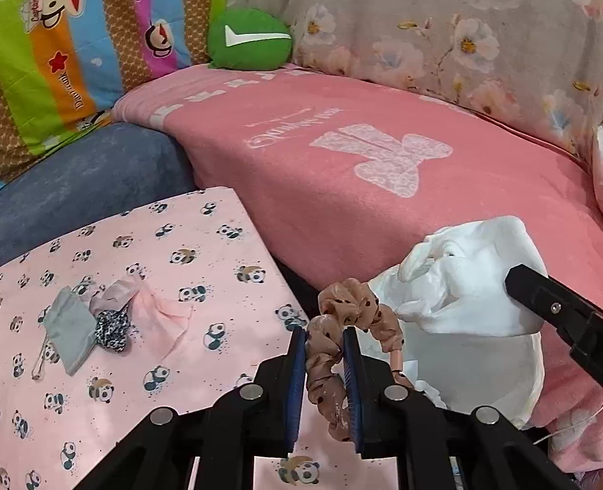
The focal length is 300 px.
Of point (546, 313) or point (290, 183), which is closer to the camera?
point (546, 313)

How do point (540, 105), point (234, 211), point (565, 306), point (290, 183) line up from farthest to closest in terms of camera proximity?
point (540, 105) > point (290, 183) > point (234, 211) > point (565, 306)

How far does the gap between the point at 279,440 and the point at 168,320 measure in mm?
276

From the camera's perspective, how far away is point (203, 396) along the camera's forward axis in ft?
0.806

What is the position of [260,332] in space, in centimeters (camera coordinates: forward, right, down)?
(30.0, -4.4, 9.1)

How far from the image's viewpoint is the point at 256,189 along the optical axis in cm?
55.4

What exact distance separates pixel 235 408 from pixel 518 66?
3.264 feet

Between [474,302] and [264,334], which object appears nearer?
[474,302]

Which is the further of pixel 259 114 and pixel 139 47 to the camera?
pixel 139 47

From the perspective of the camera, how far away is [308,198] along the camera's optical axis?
47.9 centimetres

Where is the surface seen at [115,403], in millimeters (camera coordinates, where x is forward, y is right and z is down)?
(227, -193, 155)

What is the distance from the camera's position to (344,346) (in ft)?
0.339

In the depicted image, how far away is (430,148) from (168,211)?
1.667ft

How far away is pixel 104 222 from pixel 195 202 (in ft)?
0.562

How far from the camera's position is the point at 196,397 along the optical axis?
244mm

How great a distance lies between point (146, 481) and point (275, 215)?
52.5cm

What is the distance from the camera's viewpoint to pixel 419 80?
2.754ft

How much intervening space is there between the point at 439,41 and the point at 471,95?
0.669 feet

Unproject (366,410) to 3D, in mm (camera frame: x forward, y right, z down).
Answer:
(69, 17, 44)

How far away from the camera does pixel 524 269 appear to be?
0.123 meters

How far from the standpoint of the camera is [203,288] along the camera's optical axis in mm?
340

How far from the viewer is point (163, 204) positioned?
1.526 ft

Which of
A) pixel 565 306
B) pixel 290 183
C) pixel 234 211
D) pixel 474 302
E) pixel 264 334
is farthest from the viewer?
pixel 290 183
